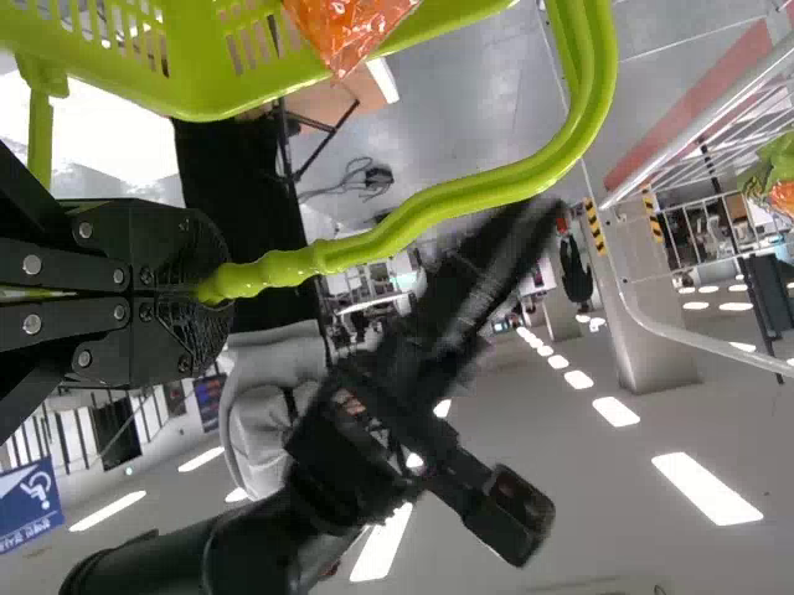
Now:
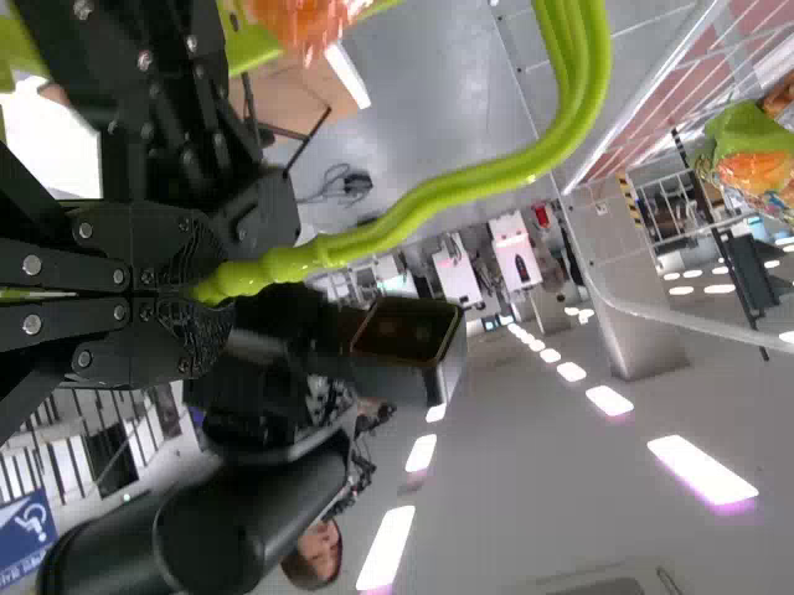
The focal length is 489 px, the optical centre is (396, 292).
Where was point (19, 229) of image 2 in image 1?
on the gripper
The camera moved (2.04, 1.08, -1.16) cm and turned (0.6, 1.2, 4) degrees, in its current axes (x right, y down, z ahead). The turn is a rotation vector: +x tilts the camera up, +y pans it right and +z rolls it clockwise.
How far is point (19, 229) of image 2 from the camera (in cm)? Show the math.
Same point in image 1: it moves with the camera, so can't triangulate
Estimated depth ≈ 12.2 cm
